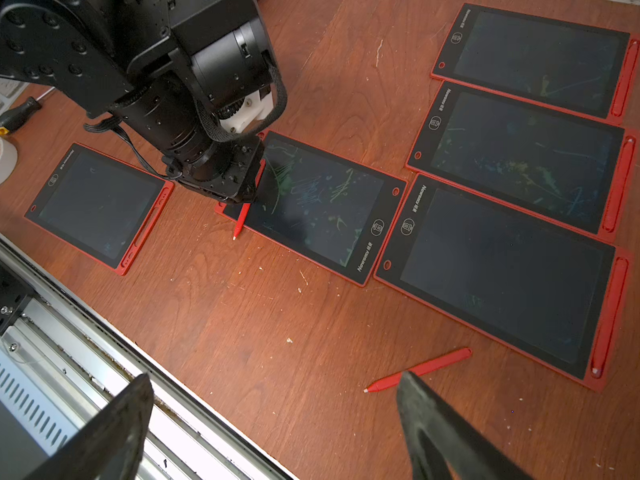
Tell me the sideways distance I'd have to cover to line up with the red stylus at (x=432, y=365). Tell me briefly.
About 15.7 centimetres right.
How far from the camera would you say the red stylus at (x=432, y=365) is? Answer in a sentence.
The depth is 28.0 centimetres.
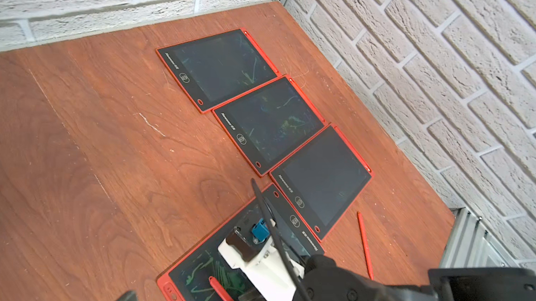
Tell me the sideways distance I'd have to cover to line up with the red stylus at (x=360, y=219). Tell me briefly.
About 19.0 centimetres right.
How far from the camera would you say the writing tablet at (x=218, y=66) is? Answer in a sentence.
The depth is 46.5 centimetres.
